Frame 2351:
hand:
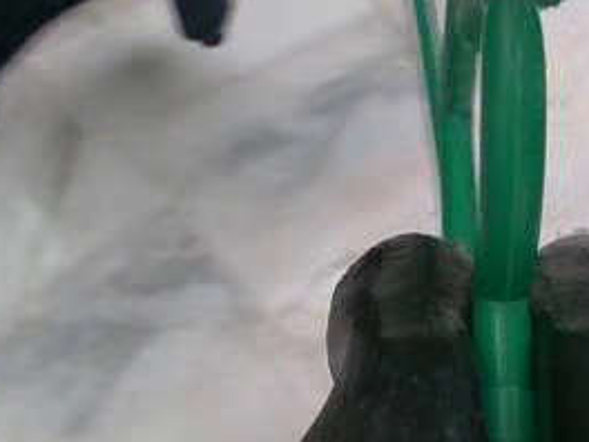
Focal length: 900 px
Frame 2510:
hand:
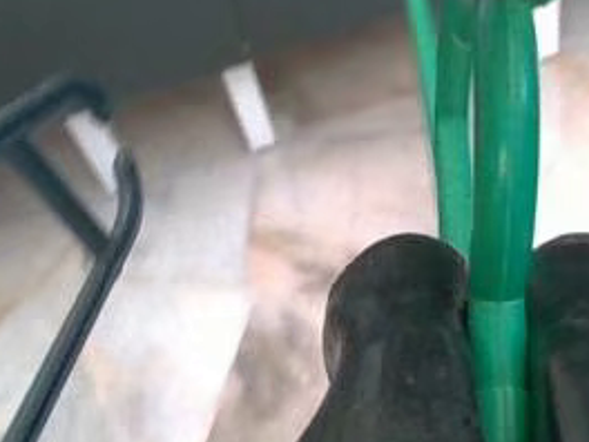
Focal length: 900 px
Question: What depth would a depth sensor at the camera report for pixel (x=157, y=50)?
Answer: 37.8 in.

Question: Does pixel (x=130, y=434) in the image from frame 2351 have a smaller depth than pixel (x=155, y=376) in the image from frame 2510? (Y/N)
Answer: Y.

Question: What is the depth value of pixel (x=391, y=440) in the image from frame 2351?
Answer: 2.5 in.

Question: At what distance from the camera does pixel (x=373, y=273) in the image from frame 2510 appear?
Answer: 3.6 in.

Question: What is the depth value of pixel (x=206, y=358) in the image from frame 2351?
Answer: 31.5 in.

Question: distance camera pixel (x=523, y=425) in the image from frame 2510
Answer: 3.1 in.

